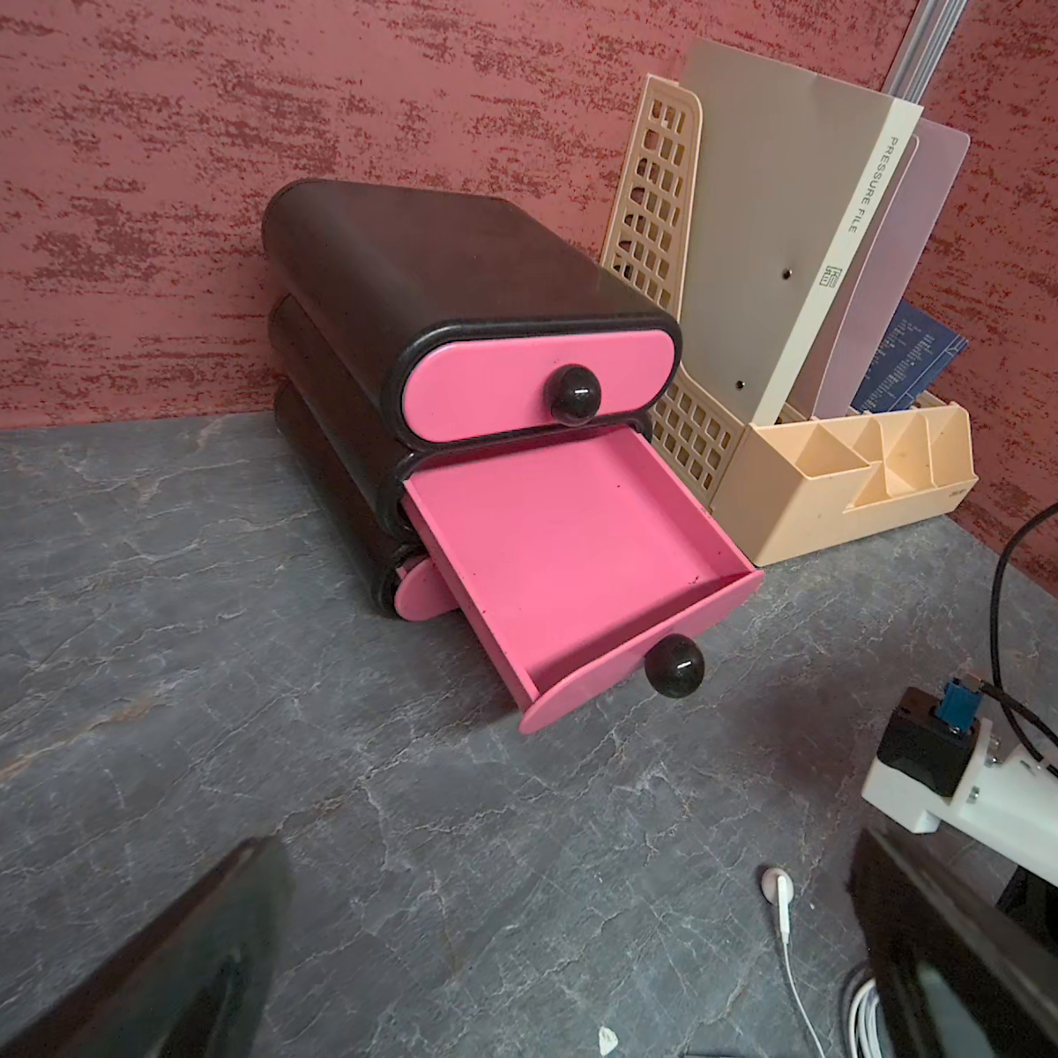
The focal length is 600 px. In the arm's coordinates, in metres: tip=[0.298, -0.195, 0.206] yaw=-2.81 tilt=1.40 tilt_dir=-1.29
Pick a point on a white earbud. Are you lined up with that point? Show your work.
White earbud: pixel (776, 883)
Spot straight below the gripper: below the image
Gap right in the image ≈ 0.153 m
Gap up in the image ≈ 0.092 m
Image right, in the arm's axes = (cos(yaw), sin(yaw)) = (cos(-2.81), sin(-2.81)) = (-0.946, -0.326)
Image up, in the arm's axes = (-sin(yaw), cos(yaw)) = (0.326, -0.946)
Move = gap right × image right + gap up × image up = 0.153 × (-0.946, -0.326) + 0.092 × (0.326, -0.946) = (-0.115, -0.137) m
New position = tip + move = (0.298, -0.195) + (-0.115, -0.137) = (0.183, -0.332) m
Length of the move = √((-0.115)² + (-0.137)²) = 0.179 m
Lined up (within 0.02 m)? 0.179 ≥ 0.02, so no
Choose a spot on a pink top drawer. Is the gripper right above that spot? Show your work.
Pink top drawer: pixel (476, 383)
Spot straight below the gripper: below the image
Gap right in the image ≈ -0.040 m
Gap up in the image ≈ 0.226 m
Image right, in the arm's axes = (cos(yaw), sin(yaw)) = (cos(-2.81), sin(-2.81)) = (-0.946, -0.326)
Image up, in the arm's axes = (-sin(yaw), cos(yaw)) = (0.326, -0.946)
Move = gap right × image right + gap up × image up = -0.040 × (-0.946, -0.326) + 0.226 × (0.326, -0.946) = (0.112, -0.201) m
New position = tip + move = (0.298, -0.195) + (0.112, -0.201) = (0.410, -0.396) m
Length of the move = √(0.112² + (-0.201)²) = 0.230 m
Lined up (within 0.02 m)? 0.230 ≥ 0.02, so no
